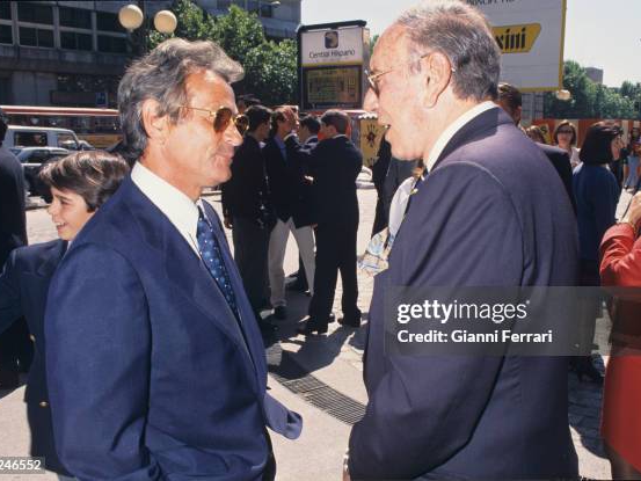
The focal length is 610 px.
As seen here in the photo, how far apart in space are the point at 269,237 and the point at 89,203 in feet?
13.3

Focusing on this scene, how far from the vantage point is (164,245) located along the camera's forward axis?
5.14 ft

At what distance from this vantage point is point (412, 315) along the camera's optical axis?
1.35m

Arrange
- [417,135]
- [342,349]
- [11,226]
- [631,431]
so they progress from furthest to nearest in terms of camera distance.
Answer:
1. [342,349]
2. [11,226]
3. [631,431]
4. [417,135]

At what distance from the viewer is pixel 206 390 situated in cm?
156

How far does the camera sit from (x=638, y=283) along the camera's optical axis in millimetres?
2460

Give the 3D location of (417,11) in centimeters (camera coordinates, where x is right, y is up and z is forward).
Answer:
(26, 61, 160)

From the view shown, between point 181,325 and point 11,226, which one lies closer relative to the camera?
point 181,325

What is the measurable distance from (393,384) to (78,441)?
736 mm

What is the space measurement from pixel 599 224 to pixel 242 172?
3377 mm

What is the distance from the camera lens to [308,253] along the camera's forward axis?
706 cm

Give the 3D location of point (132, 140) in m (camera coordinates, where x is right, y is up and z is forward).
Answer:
(-0.58, 0.31, 1.87)

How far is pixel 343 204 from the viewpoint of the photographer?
20.8 feet

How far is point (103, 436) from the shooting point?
1.39 meters

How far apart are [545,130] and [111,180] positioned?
14266 mm

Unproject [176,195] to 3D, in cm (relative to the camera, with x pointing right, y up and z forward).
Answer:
(-41, 13, 174)

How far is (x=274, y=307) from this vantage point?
688cm

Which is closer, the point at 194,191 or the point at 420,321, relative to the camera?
the point at 420,321

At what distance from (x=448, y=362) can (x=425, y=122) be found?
64cm

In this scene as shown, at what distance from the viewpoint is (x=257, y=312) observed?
246 inches

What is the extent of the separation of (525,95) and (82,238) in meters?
12.1

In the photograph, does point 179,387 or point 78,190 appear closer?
point 179,387

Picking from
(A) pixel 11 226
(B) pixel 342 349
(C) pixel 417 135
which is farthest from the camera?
(B) pixel 342 349
